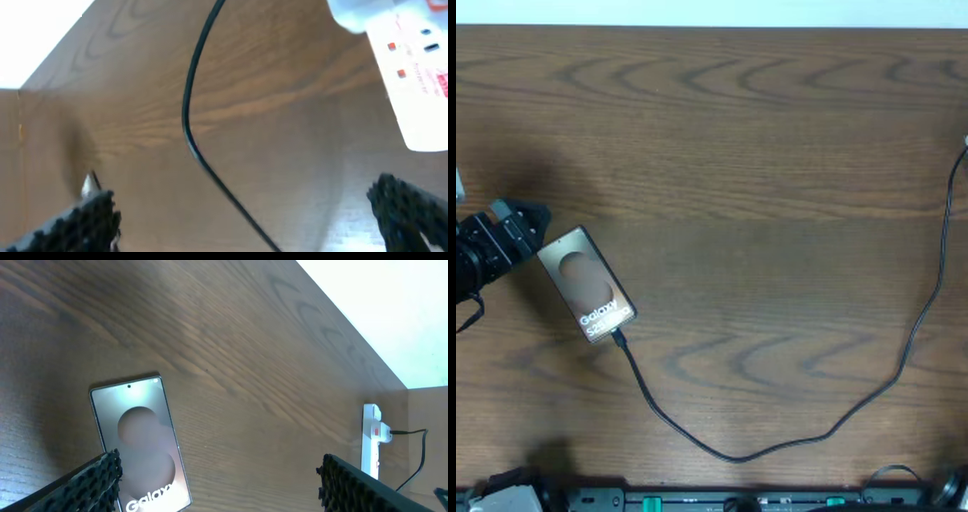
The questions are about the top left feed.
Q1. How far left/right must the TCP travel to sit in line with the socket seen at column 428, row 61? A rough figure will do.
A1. Right: 14 centimetres.

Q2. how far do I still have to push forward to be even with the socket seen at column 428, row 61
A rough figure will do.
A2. Approximately 11 centimetres.

